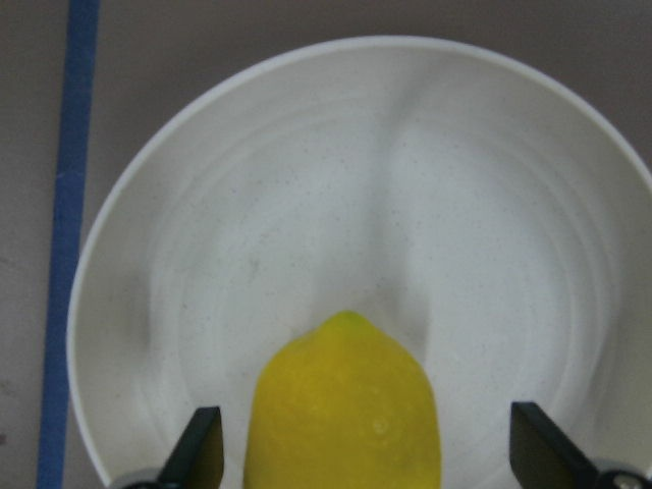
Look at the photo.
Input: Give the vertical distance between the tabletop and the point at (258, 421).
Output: 0.041 m
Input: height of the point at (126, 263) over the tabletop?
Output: 0.016 m
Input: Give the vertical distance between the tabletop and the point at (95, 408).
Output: 0.025 m
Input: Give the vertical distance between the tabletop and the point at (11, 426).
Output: 0.000 m
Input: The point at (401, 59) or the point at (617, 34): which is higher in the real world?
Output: the point at (401, 59)
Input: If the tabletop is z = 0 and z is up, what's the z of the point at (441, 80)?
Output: 0.019 m
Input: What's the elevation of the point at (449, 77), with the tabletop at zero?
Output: 0.020 m
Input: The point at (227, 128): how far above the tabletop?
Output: 0.018 m
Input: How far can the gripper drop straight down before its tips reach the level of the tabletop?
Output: 0.019 m
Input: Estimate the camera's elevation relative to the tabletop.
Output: 0.168 m
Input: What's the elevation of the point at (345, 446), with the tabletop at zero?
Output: 0.056 m
